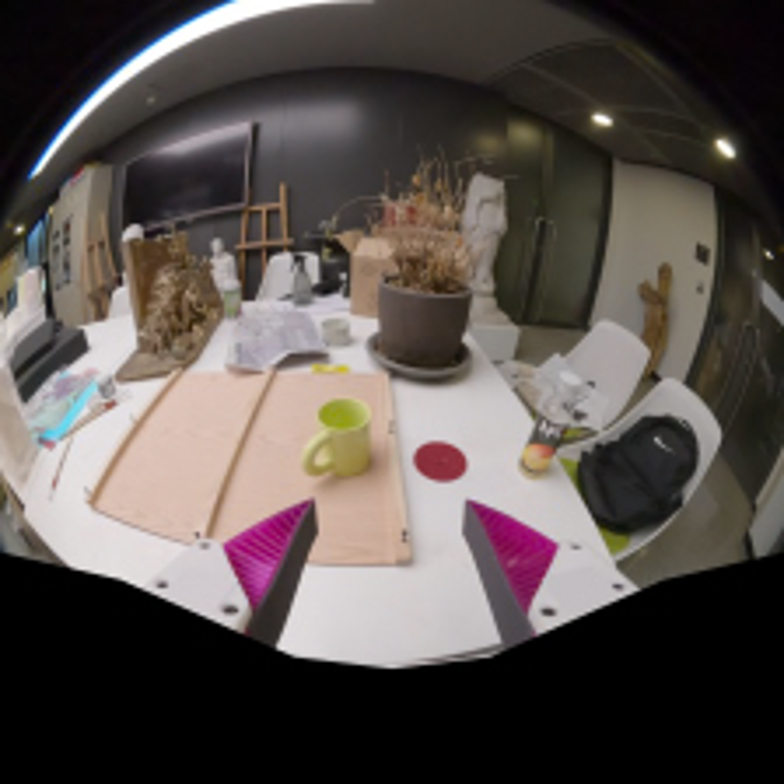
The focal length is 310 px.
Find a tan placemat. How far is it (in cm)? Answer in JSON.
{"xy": [351, 491], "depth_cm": 42.7}
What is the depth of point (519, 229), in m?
2.642
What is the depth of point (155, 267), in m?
0.706
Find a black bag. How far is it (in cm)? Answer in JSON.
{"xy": [638, 470], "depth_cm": 63.5}
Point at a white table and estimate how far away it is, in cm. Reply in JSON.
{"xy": [393, 596], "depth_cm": 29.7}
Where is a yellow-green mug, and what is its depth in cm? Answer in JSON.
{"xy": [337, 435], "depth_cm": 40.0}
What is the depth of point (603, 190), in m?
2.379
